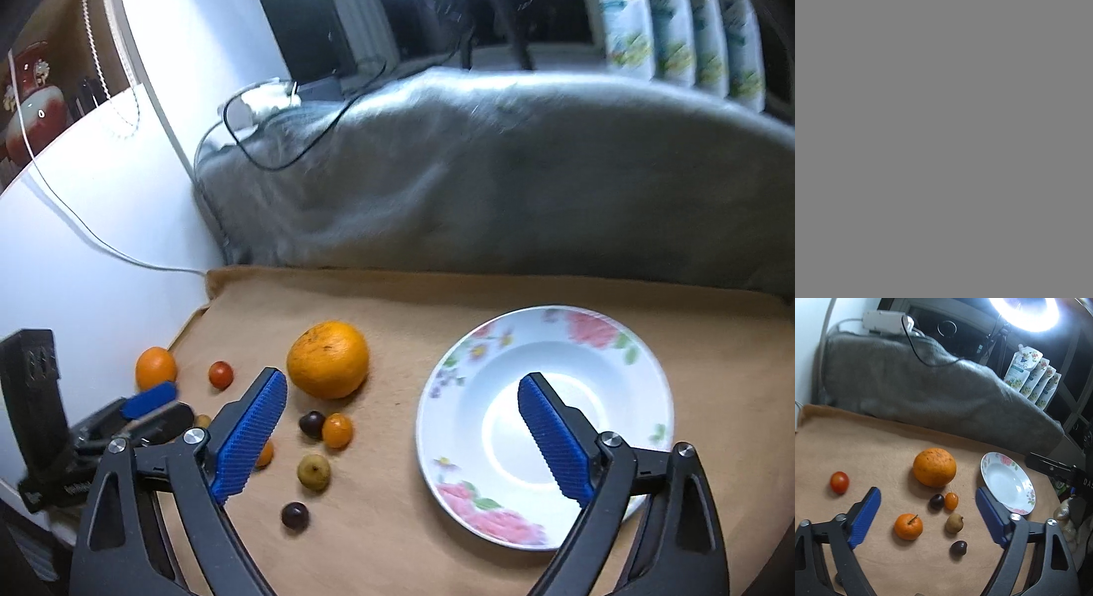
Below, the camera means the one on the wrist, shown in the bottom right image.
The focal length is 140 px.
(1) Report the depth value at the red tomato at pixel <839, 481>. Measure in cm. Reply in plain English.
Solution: Maybe 14.9 cm.
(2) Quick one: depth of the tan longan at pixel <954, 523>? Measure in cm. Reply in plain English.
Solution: The tan longan at pixel <954, 523> sits about 18.0 cm away.
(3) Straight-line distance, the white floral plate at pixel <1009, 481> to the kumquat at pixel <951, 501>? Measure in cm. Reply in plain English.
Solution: I'd say 19.9 cm.
